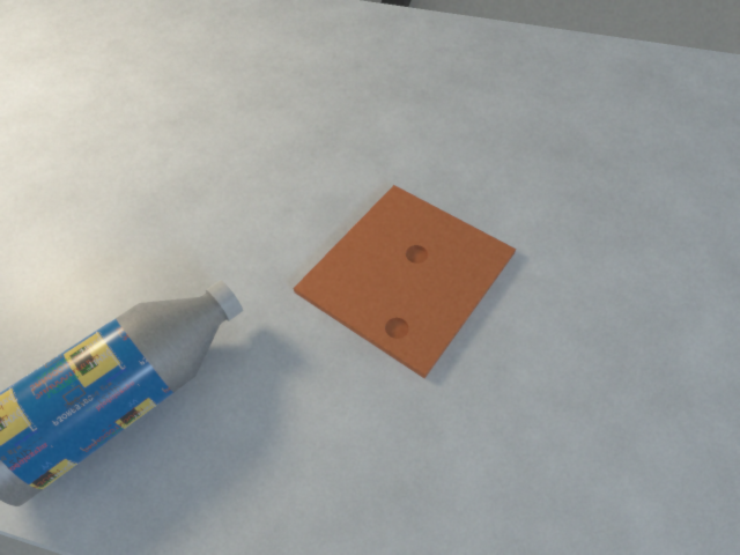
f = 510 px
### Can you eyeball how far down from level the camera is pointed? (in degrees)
56°

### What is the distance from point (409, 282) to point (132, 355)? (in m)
0.221 m

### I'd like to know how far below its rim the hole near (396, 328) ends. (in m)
0.005 m

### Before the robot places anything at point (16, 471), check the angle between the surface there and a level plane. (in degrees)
57°

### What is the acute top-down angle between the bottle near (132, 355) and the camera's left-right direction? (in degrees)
43°

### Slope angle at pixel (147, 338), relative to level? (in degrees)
19°

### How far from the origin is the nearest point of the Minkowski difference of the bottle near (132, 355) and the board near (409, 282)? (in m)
0.050 m

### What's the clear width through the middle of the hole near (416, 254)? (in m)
0.020 m

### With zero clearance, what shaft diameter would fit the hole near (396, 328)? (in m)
0.019 m

